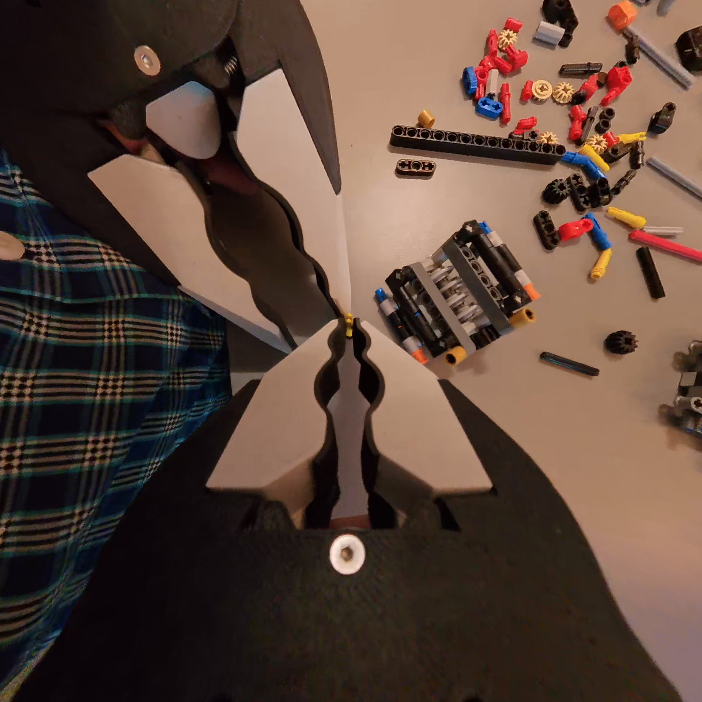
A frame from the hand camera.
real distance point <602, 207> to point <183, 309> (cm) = 24.0
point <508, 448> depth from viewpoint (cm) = 7.3
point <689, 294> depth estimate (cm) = 17.3
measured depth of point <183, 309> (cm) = 12.5
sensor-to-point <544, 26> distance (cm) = 18.5
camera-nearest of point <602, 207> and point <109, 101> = point <109, 101>
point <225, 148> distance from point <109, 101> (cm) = 4.8
